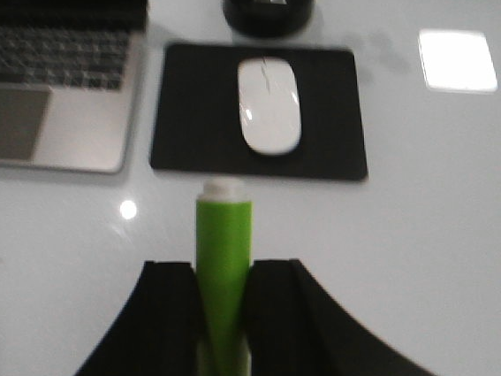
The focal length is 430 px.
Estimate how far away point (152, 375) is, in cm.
7.4
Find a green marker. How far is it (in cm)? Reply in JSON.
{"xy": [223, 205], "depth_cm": 10.4}
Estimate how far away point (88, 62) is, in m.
0.479
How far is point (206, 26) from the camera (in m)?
0.519
